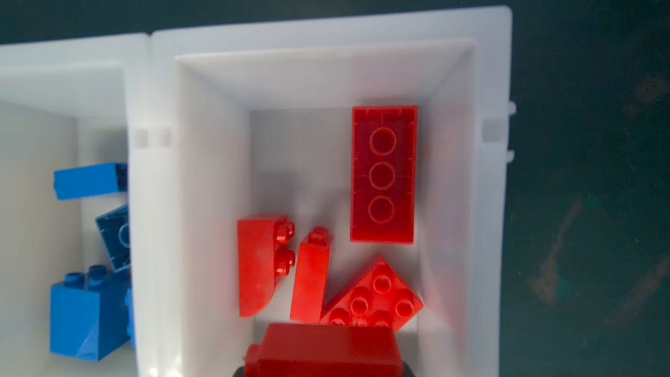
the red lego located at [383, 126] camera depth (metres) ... 0.150
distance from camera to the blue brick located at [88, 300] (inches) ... 6.6
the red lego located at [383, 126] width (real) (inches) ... 1.2
